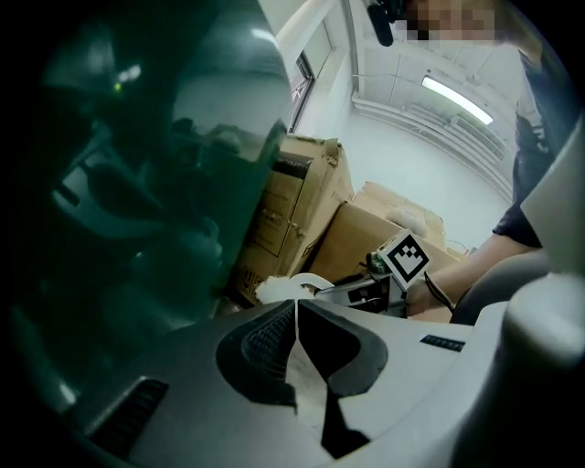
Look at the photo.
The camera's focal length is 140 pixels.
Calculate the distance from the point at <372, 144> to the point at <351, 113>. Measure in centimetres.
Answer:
78.2
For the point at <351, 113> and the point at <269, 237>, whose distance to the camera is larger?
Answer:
point at <351, 113>
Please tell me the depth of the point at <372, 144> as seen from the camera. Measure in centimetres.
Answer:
215.3
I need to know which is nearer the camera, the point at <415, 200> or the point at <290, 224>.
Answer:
point at <290, 224>
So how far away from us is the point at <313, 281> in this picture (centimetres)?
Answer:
25.0
